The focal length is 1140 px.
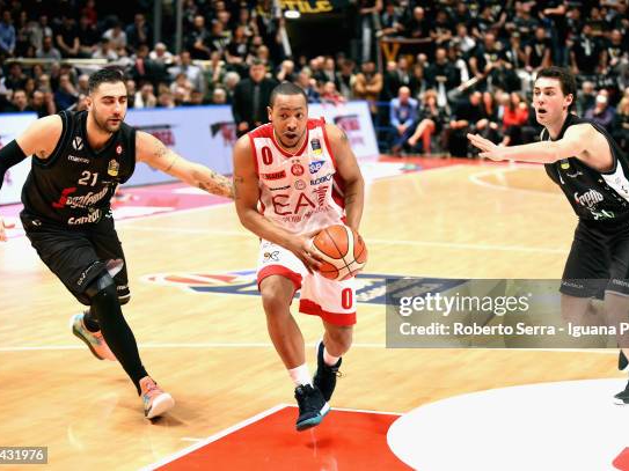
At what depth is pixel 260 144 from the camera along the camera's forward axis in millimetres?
5924

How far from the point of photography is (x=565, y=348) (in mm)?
7688

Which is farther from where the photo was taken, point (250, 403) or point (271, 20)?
point (271, 20)

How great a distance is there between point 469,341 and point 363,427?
212 cm

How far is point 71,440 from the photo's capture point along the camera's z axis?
5.73m

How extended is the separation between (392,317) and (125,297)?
2.31m

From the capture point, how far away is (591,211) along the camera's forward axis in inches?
250

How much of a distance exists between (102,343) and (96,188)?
1.12m

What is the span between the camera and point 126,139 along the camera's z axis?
6386 mm

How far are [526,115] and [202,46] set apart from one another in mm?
6991

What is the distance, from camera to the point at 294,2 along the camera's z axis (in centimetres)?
2785

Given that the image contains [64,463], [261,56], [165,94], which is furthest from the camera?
[261,56]

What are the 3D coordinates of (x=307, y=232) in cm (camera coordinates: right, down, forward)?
(-4, -2, 606)

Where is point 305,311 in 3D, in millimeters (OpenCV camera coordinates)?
(-49, 406, 6086)

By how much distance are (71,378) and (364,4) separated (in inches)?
899

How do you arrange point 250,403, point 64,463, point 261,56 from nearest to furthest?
point 64,463, point 250,403, point 261,56

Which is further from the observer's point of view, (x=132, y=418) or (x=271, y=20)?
(x=271, y=20)

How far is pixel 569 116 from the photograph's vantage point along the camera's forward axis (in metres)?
6.34

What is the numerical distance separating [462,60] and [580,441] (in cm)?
2086

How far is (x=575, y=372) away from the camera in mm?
7107

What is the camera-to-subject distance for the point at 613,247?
6.39 meters

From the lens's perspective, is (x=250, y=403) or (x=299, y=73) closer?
(x=250, y=403)

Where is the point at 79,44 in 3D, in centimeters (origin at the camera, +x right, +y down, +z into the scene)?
(-476, -387, 2319)
